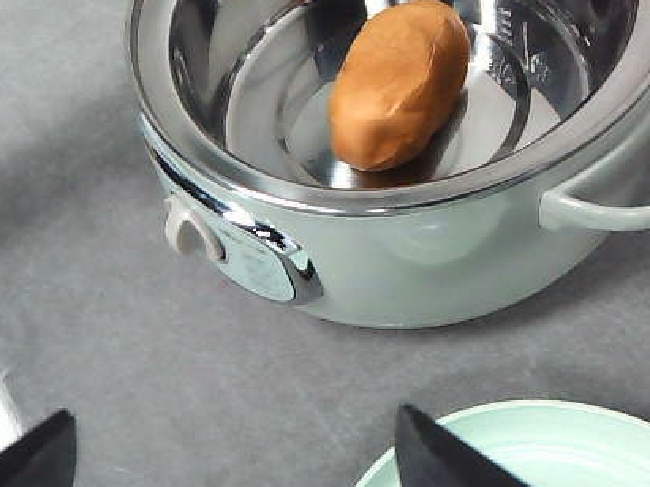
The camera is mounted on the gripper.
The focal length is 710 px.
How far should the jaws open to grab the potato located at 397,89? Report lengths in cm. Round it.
6 centimeters

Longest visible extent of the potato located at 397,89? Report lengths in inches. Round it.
3 inches

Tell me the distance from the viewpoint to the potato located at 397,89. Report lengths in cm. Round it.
33 centimeters

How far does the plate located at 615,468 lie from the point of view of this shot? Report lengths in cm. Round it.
32 centimeters

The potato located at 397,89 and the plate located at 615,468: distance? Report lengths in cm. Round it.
19 centimeters

